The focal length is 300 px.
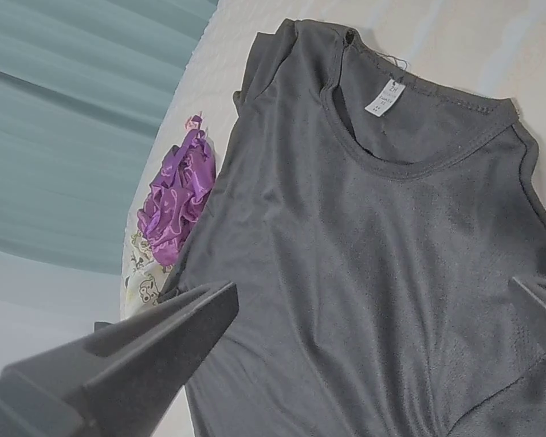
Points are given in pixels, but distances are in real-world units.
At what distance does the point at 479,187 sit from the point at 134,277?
2.115 feet

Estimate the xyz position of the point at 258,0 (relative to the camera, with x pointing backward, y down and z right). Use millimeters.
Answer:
(-569, -479, -61)

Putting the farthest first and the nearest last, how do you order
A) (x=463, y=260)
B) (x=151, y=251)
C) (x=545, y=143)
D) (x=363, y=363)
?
(x=151, y=251)
(x=363, y=363)
(x=463, y=260)
(x=545, y=143)

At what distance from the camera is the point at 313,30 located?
29.7 centimetres

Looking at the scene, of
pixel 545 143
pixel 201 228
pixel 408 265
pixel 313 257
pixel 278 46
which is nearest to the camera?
pixel 545 143

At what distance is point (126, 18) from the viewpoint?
53.18 inches

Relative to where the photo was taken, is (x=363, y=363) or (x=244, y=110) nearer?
(x=363, y=363)

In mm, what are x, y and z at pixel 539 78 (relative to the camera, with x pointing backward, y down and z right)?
(-101, -67, 137)

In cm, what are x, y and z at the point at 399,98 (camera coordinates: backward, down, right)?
(-18.7, -8.4, 8.9)

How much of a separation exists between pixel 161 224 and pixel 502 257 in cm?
58.5

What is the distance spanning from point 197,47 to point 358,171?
1276 millimetres

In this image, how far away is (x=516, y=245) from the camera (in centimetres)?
11.2

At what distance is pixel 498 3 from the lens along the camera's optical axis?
0.387ft

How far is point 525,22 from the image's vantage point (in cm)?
10.4

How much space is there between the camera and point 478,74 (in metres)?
0.135

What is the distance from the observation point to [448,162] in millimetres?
149

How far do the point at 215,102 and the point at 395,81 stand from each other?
536 millimetres

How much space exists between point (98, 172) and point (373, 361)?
2.323 metres

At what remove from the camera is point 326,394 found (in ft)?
0.726

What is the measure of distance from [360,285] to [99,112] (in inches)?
80.12

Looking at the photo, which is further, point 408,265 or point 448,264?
point 408,265

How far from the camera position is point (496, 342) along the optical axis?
0.117m

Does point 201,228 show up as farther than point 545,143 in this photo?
Yes
